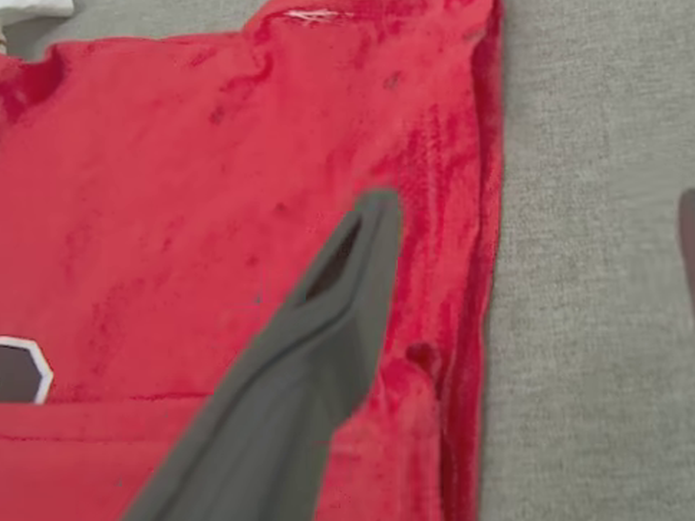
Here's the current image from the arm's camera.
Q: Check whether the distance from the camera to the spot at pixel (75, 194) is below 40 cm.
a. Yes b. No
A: a
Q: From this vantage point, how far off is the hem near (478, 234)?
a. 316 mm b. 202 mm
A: b
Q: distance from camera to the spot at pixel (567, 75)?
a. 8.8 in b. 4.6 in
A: a
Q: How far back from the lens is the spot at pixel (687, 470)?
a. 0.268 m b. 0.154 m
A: b
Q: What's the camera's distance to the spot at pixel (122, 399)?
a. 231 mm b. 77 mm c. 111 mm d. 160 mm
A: a
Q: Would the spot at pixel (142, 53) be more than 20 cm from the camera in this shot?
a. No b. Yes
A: b
